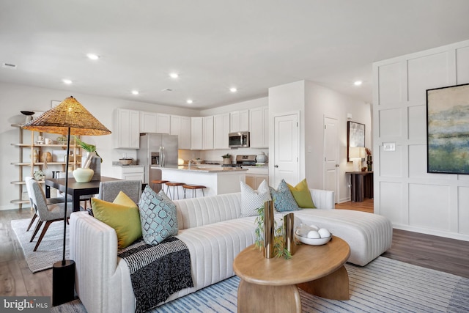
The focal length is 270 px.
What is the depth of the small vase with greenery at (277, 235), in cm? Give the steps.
Edge pixels: (264, 205), (274, 256)
True size ≈ 37.3 cm
Apparent size = √((274 - 264)² + (256 - 205)²) = 52 px
Depth = focal length × true size / apparent size = 270 × 37.3 / 52 = 193.7 cm
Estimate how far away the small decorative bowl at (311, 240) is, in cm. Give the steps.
Edge pixels: (295, 237), (331, 239)
True size ≈ 28.6 cm
Apparent size = √((331 - 295)² + (239 - 237)²) = 36 px
Depth = focal length × true size / apparent size = 270 × 28.6 / 36 = 214.5 cm
